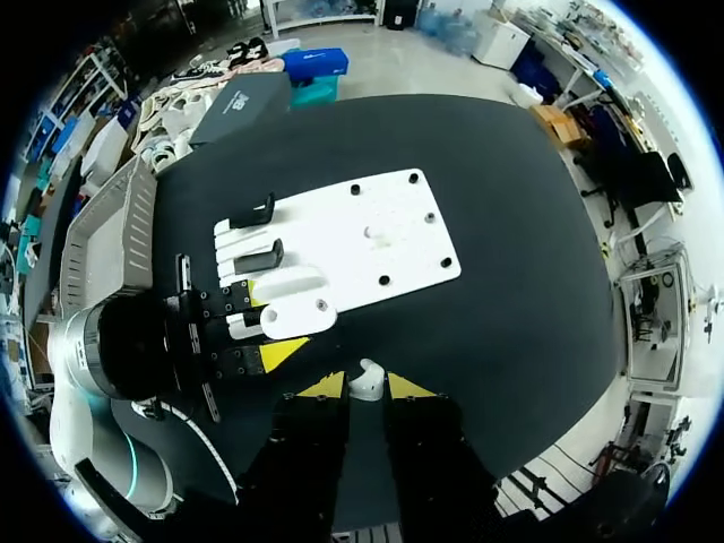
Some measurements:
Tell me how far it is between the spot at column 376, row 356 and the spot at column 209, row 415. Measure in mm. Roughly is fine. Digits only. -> 191
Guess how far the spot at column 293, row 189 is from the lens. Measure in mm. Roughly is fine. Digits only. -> 295
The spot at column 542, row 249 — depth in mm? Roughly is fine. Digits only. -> 304
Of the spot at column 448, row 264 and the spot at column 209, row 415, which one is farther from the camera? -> spot at column 448, row 264
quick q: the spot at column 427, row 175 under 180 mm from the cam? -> Nope
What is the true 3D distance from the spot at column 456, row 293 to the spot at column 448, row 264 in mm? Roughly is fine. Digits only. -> 40
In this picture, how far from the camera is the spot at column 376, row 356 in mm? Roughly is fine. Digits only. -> 271
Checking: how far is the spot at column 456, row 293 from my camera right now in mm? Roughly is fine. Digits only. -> 286
